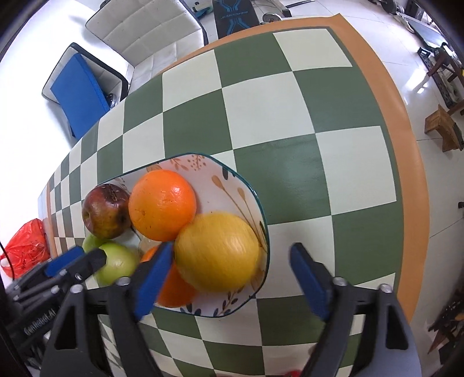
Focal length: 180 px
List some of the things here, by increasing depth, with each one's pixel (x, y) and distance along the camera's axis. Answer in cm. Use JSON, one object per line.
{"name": "yellow round fruit", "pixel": [217, 251], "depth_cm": 10.8}
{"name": "orange fruit", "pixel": [162, 202], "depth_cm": 12.8}
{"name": "orange fruit", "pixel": [175, 292], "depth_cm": 12.9}
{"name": "dark red apple", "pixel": [105, 214], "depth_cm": 15.3}
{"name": "white floral bowl", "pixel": [216, 187], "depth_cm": 15.5}
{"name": "green apple", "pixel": [121, 262], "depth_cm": 16.4}
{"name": "white cushioned chair", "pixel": [110, 81], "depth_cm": 63.1}

